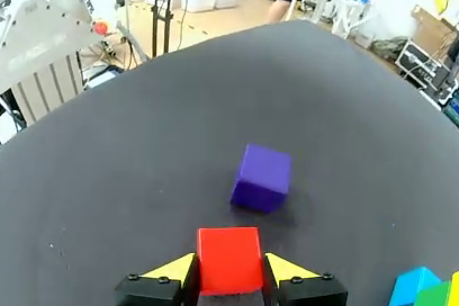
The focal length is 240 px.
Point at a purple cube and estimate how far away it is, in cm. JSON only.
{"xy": [262, 179], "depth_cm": 13.7}
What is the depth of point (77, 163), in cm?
14.9
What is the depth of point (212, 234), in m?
0.109
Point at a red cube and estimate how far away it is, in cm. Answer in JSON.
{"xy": [227, 251], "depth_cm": 10.5}
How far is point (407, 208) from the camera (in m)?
0.186
